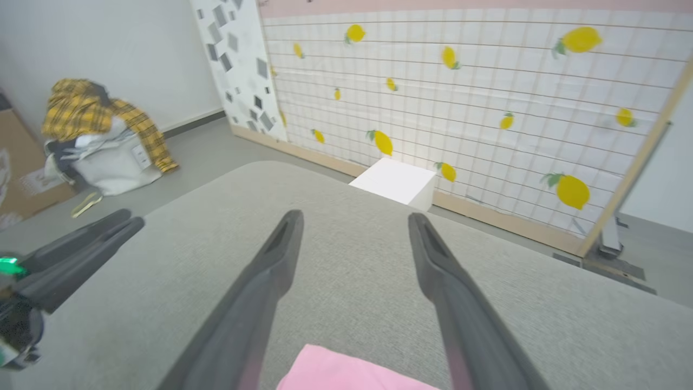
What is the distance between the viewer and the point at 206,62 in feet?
5.932

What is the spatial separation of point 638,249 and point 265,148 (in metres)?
1.594

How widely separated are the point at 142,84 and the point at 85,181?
0.661 m

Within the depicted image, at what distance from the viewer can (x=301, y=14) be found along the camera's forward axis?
3.061 feet

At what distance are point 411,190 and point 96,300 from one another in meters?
0.753

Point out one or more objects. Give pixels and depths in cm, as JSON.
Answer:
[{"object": "yellow plaid cloth", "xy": [103, 116], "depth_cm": 120.2}, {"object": "pink cloth", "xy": [346, 374], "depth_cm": 21.7}, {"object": "lemon-print panel", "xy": [460, 97], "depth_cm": 75.2}]

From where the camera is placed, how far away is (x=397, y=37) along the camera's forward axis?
2.541ft

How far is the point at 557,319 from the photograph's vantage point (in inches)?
10.63

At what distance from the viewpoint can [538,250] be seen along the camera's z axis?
776mm

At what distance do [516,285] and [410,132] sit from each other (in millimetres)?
677

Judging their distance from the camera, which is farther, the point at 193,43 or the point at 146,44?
the point at 193,43

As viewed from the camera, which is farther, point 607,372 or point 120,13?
point 120,13

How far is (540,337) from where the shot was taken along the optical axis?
0.255 metres

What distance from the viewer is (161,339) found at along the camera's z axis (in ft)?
0.938

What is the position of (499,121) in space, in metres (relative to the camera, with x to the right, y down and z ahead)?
(0.412, -0.197, 0.720)

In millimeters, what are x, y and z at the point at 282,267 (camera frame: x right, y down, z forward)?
(-20, 23, 82)

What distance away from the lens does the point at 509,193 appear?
0.800 m

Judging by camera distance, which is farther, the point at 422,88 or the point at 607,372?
the point at 422,88
